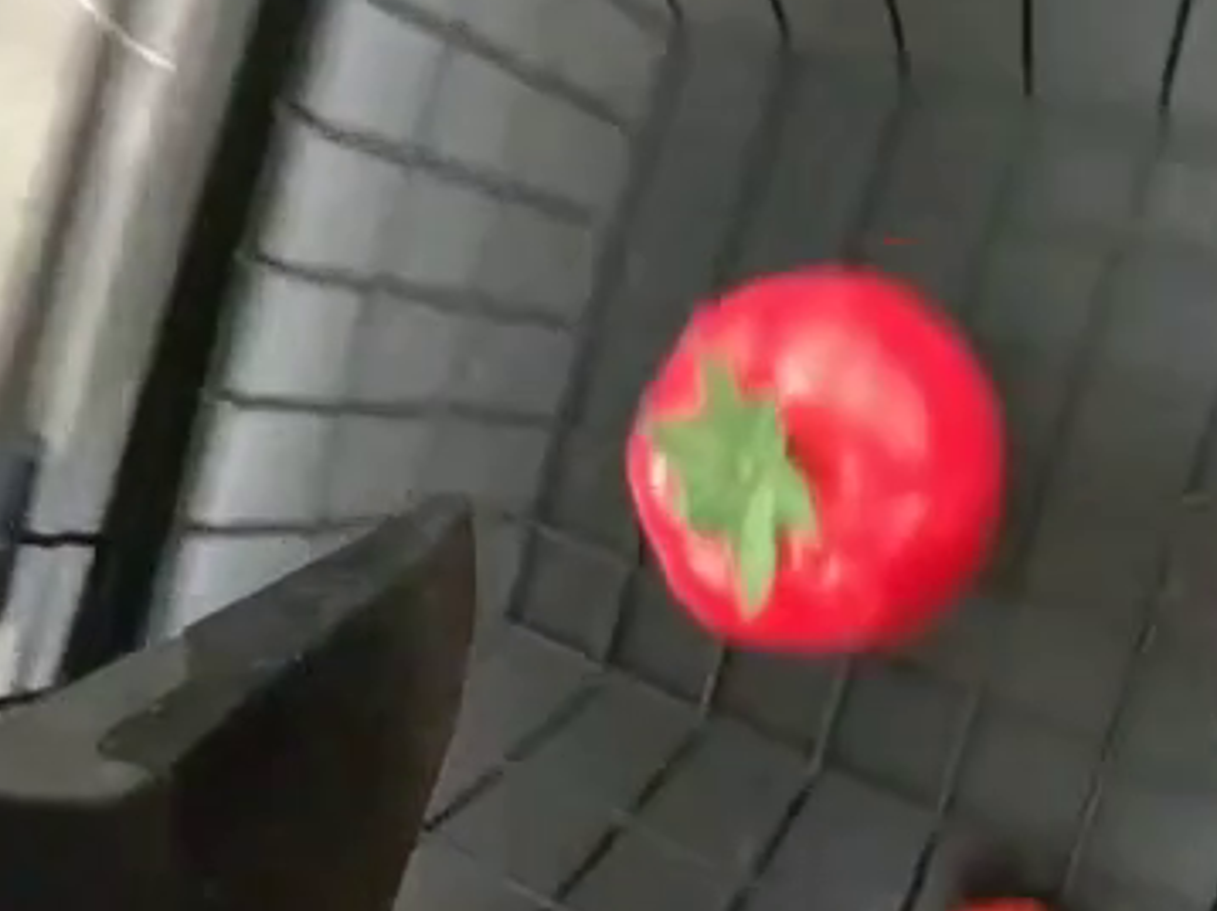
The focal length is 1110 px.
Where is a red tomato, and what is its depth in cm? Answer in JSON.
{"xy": [820, 457], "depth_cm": 18.1}
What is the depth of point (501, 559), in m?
0.273
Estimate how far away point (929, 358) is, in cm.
18.8
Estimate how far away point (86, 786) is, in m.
0.055
